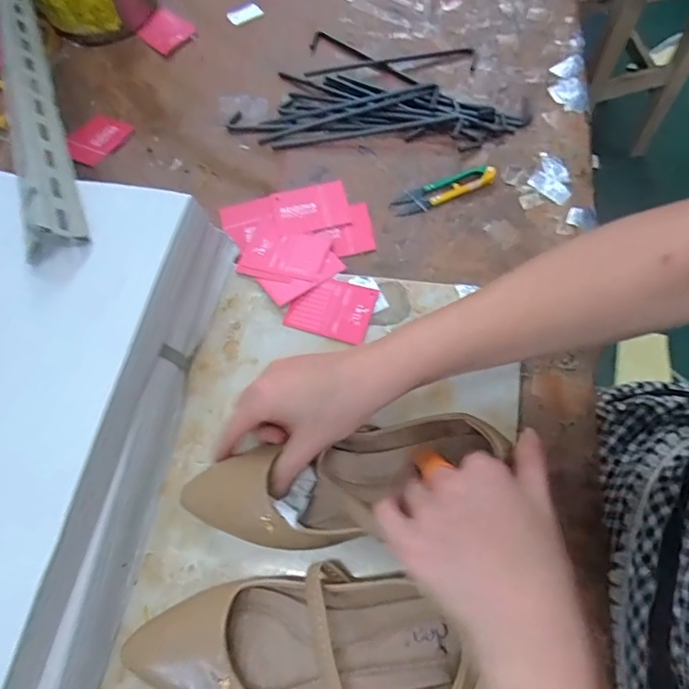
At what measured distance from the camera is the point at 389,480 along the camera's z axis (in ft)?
1.272

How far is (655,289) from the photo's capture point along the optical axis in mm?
304

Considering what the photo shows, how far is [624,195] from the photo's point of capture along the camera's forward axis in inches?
54.47

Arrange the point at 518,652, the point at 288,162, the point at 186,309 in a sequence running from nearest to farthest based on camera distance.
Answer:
1. the point at 518,652
2. the point at 186,309
3. the point at 288,162

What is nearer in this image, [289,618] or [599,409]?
[289,618]

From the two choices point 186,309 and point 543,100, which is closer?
point 186,309

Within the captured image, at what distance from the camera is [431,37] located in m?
0.604

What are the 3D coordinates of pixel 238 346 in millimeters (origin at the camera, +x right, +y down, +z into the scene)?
(-92, 2, 450)

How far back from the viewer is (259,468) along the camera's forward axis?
0.370m

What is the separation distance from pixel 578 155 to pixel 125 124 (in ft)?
1.625

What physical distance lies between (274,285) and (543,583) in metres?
0.314

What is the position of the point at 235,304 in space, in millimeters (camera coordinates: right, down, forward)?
(-99, -36, 467)

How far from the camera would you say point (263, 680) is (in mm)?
344

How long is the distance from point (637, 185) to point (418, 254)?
1190mm

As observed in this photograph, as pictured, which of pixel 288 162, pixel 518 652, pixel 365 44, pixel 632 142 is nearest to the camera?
pixel 518 652

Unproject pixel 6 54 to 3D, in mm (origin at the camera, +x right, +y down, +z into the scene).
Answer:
(-322, -276, 492)

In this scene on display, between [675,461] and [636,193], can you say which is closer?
[675,461]

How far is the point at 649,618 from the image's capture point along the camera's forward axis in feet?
1.108

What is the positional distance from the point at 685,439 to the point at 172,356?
1.331ft

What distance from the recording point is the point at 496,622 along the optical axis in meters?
0.255

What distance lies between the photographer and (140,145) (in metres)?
0.588

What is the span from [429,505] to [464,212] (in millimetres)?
304

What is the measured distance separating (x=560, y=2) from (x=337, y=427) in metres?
0.580
